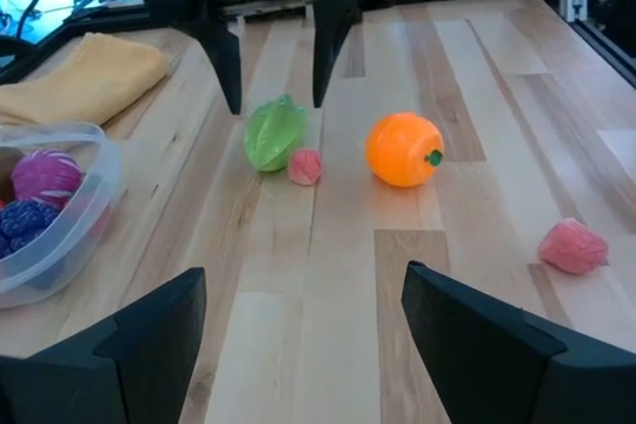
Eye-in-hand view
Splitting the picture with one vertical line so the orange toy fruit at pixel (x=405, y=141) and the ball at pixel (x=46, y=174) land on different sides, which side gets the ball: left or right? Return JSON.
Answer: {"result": "left"}
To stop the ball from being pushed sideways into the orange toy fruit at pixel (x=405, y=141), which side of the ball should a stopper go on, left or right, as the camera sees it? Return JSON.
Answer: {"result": "right"}
